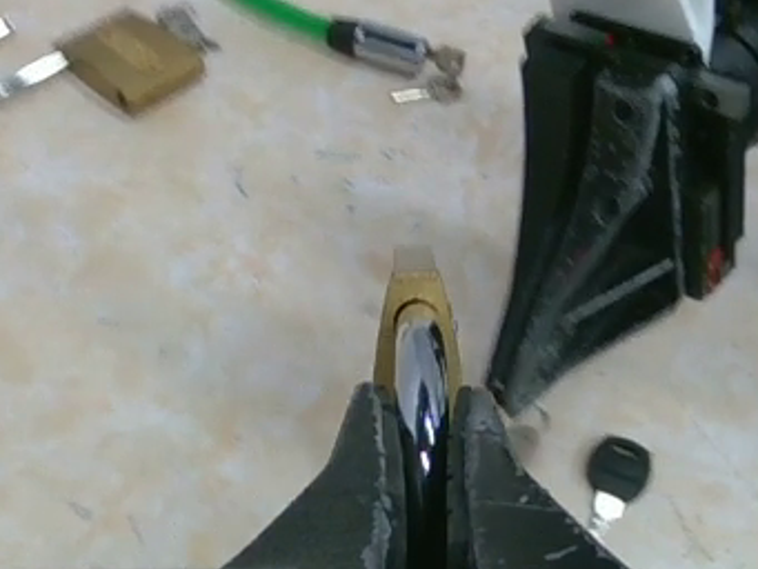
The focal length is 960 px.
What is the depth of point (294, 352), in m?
0.431
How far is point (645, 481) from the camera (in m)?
0.404
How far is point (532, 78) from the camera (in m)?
0.311
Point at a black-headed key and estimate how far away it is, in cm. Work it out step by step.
Pixel: (614, 474)
Endpoints: (617, 436), (617, 518)
Apparent size = 518 - 436 = 82 px
Physical size ≈ 3.5 cm
Distance = focal length · physical size / apparent size = 960 · 3.5 / 82 = 41.0 cm
